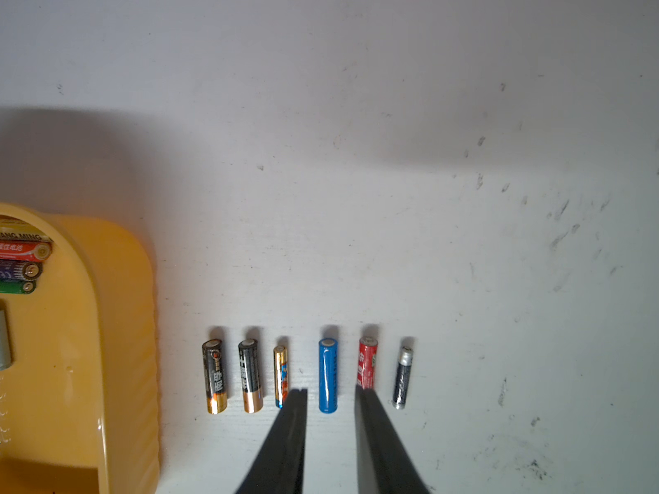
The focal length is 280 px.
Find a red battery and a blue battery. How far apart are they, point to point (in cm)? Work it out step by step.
Red battery: at (366, 361), depth ~ 19.3 cm
Blue battery: at (328, 345), depth ~ 19.5 cm
Difference across the image ~ 2.8 cm
Depth difference = 19.5 - 19.3 = 0.2 cm
Straight-line distance = sqrt(difference across the image**2 + depth difference**2) = sqrt(2.8**2 + 0.2**2) = 2.8 cm
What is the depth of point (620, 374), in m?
0.201
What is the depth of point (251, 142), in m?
0.190
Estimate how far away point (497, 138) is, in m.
0.184
